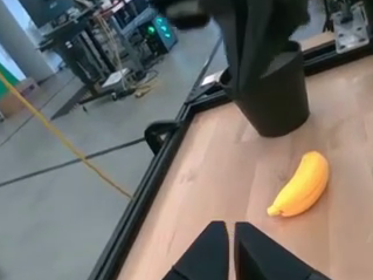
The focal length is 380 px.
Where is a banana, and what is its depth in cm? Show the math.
Pixel: (300, 184)
Endpoints: (289, 180), (318, 199)
Size in the image = √((318 − 289)² + (199 − 180)²) = 35 px
Real size ≈ 3.6 cm
Depth = focal length × real size / size in the image = 380 × 3.6 / 35 = 39.1 cm
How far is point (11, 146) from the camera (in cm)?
496.9
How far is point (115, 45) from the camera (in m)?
4.278
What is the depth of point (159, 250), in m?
0.466
